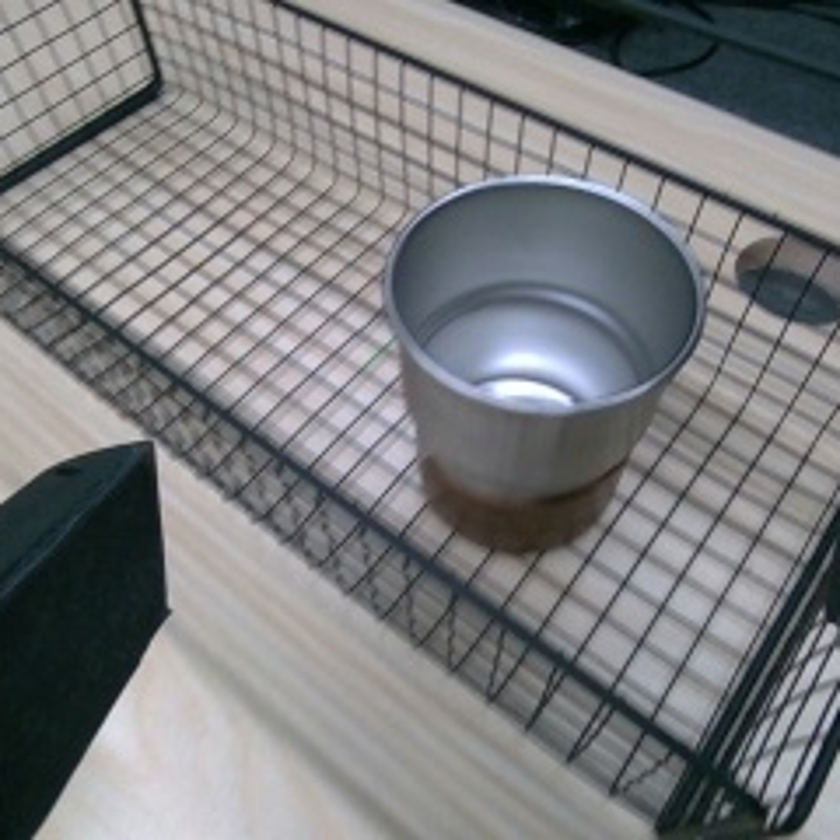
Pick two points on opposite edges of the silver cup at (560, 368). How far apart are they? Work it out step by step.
Real size ≈ 8.6 cm
Edges: (518, 178), (587, 489)
Size in pixels = √((587 - 518)² + (489 - 178)²) = 319 px
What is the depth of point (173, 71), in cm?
39.3
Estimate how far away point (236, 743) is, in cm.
20.9
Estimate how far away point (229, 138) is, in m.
0.362
